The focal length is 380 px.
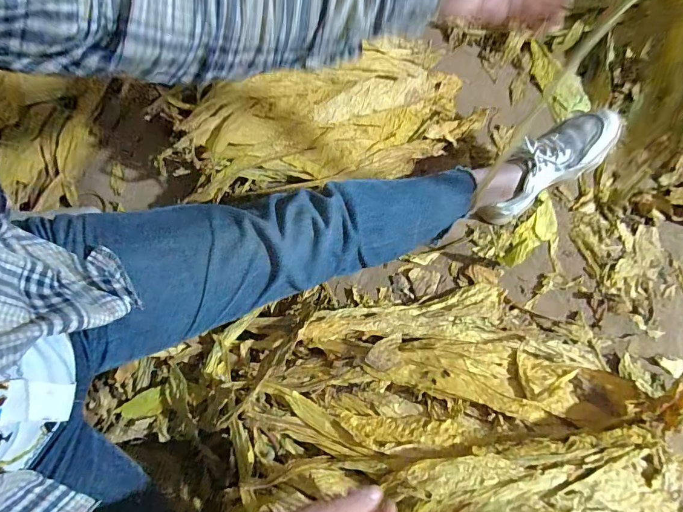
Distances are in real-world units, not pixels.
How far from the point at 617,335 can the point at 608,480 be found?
354mm

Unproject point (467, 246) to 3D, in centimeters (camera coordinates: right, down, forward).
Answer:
(25.6, -1.9, 77.0)

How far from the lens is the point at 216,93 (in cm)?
64.0

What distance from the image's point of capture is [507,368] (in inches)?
21.69

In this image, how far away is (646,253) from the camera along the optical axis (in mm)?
796

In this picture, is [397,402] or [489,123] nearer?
[397,402]

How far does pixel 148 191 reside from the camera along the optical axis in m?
0.795

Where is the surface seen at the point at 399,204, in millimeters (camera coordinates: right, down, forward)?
(93, -82, 611)

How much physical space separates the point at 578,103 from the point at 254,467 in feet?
3.403

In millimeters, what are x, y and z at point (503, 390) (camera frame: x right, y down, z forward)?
(225, 189, 520)

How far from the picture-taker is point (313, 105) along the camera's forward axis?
695mm

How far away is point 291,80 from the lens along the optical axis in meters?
0.656

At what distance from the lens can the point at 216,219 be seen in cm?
49.1

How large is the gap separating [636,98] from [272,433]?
107.5cm

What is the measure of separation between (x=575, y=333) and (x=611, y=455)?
11.93 inches

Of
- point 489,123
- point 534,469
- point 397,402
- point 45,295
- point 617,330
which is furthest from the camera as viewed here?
point 489,123

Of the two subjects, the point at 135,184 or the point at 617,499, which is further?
the point at 135,184

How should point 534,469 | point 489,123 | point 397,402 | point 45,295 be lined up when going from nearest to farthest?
point 45,295 < point 534,469 < point 397,402 < point 489,123

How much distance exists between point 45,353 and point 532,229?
2.682 ft

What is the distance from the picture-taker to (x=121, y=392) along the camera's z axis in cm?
55.7

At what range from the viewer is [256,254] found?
488 mm

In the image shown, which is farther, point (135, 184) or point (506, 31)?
point (506, 31)

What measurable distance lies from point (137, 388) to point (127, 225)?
266 millimetres
